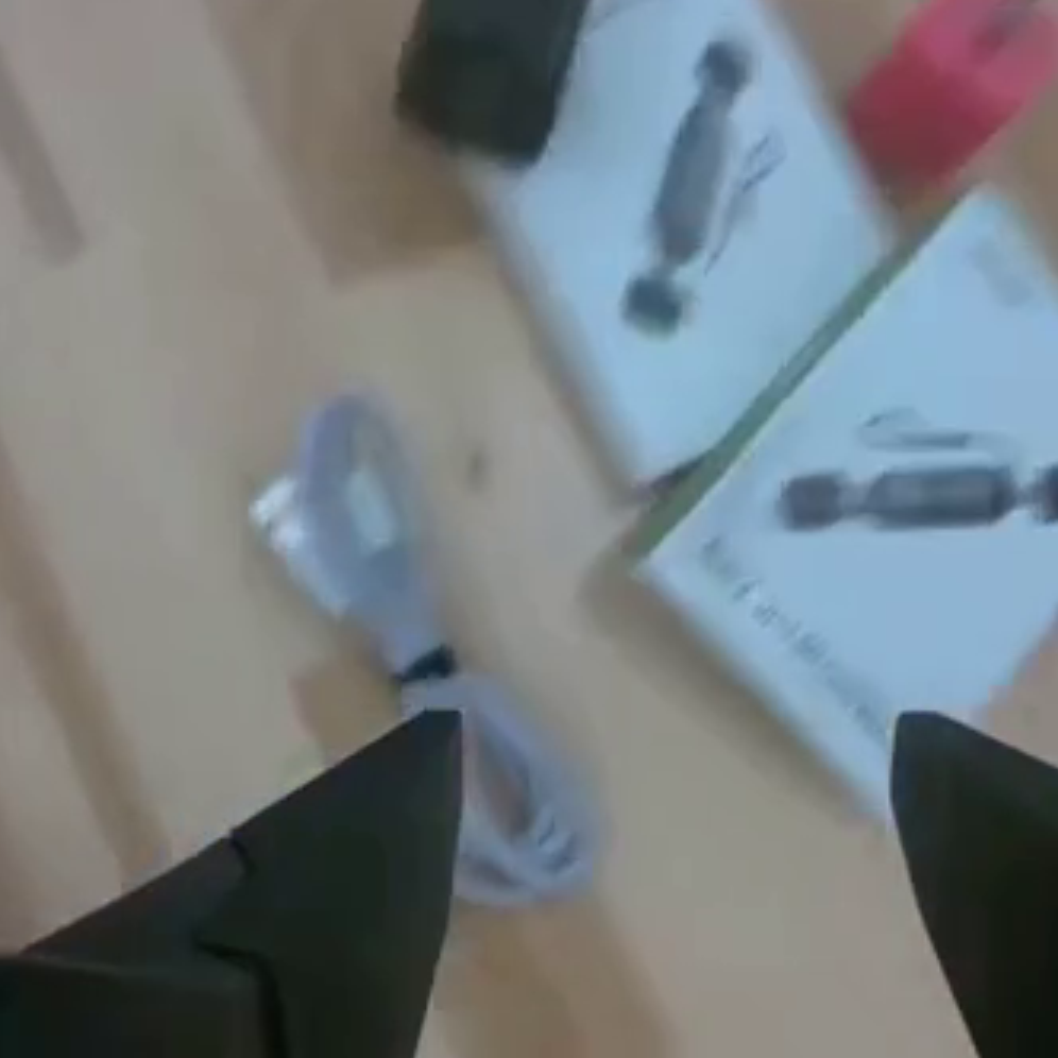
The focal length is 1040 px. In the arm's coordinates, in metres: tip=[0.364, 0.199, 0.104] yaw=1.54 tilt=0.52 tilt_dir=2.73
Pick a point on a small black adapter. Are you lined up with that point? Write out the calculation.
Small black adapter: pixel (492, 39)
Spot straight below the gripper: (521, 719)
Offset right in the picture ≈ -0.013 m
Offset up in the picture ≈ 0.129 m
Picture right, in the arm's axes = (cos(yaw), sin(yaw)) = (cos(1.54), sin(1.54)) = (0.031, 1.000)
Picture up, in the arm's axes = (-sin(yaw), cos(yaw)) = (-1.000, 0.031)
Move = offset right × picture right + offset up × picture up = -0.013 × (0.031, 1.000) + 0.129 × (-1.000, 0.031) = (-0.129, -0.009) m
New position = tip + move = (0.364, 0.199) + (-0.129, -0.009) = (0.235, 0.190) m
Length of the move = √((-0.129)² + (-0.009)²) = 0.129 m
Lined up (within 0.02 m)? 0.129 ≥ 0.02, so no
